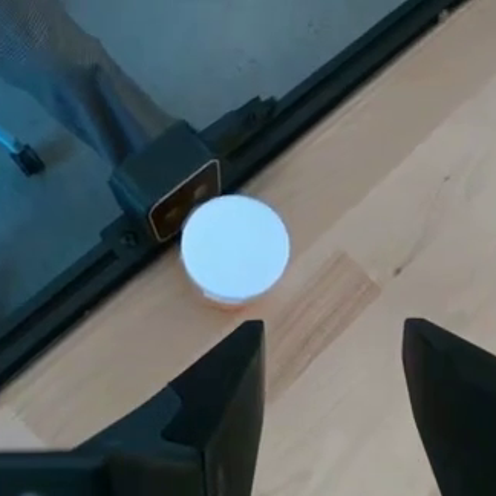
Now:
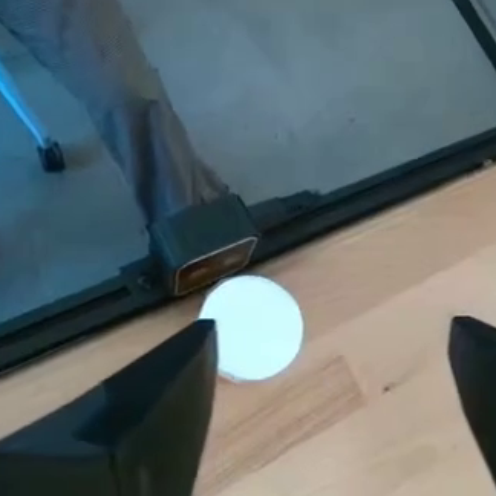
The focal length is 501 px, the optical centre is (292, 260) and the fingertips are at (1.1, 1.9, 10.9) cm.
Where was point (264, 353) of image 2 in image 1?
[255, 268]
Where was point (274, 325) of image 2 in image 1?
[258, 238]
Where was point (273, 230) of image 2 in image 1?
[238, 151]
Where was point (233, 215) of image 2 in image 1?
[187, 145]
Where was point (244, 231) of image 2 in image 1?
[203, 158]
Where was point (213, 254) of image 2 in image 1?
[178, 189]
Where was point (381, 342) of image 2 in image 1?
[380, 227]
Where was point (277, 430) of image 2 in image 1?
[299, 344]
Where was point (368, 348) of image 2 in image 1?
[368, 237]
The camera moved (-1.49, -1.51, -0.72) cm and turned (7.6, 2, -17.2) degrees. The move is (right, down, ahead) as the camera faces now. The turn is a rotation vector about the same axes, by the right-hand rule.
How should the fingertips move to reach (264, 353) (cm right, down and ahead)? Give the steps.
Same point in image 1: (255, 268)
Lens distortion: small
Corrected for the turn = (255, 268) rotated by (-7.6, -2, 17.2) degrees = (226, 320)
Parallax in x = 226 − 264 = -38 px
Pixels from centre = 226 − 292 = -66 px
Depth = (focal length × move right − pixels from centre × move ahead) ÷ parallax = (501 × (-1.49) − (-66) × (-0.72)) ÷ (-38) = (-746.49 − 47.52) ÷ (-38) = -794.01 ÷ (-38) = 20.9 cm
Right of the camera = (x − centre x) × depth ÷ focal length = (264 − 292) × 20.9 ÷ 501 = -1.2 cm
Down from the camera = (y − centre y) × depth ÷ focal length = (353 − 260) × 20.9 ÷ 501 = 3.9 cm
From the fingertips = (right, down, depth) − fingertips = (-1.2, 3.9, 20.9) − (1.1, 1.9, 10.9) = (-2.3, 2.0, 10.0) cm
Between the fingers? no
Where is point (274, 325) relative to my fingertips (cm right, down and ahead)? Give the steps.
Same point in image 1: (258, 238)
Lens distortion: small
Corrected for the turn = (258, 238) rotated by (-7.6, -2, 17.2) degrees = (239, 292)
Parallax in x = 239 − 274 = -35 px
Pixels from centre = 239 − 292 = -53 px
Depth = (focal length × move right − pixels from centre × move ahead) ÷ parallax = (501 × (-1.49) − (-53) × (-0.72)) ÷ (-35) = (-746.49 − 38.16) ÷ (-35) = -784.65 ÷ (-35) = 22.4 cm
Right of the camera = (x − centre x) × depth ÷ focal length = (274 − 292) × 22.4 ÷ 501 = -0.8 cm
Down from the camera = (y − centre y) × depth ÷ focal length = (325 − 260) × 22.4 ÷ 501 = 2.9 cm
From the fingertips = (right, down, depth) − fingertips = (-0.8, 2.9, 22.4) − (1.1, 1.9, 10.9) = (-1.9, 1.0, 11.5) cm
Between the fingers? no
